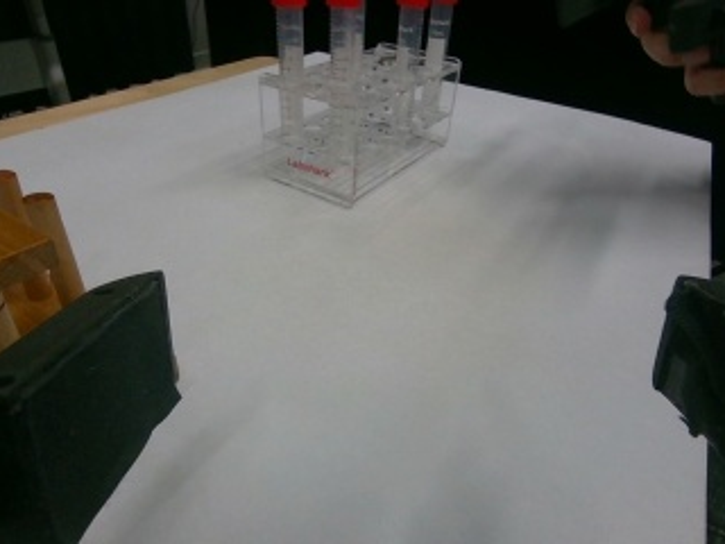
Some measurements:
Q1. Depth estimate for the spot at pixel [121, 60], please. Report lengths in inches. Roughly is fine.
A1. 86

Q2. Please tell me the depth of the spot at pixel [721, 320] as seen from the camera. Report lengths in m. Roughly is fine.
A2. 0.07

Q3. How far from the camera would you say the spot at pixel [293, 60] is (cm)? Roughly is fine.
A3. 32

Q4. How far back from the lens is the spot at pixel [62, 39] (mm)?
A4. 1948

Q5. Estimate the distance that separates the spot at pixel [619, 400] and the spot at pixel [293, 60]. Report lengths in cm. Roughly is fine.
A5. 27

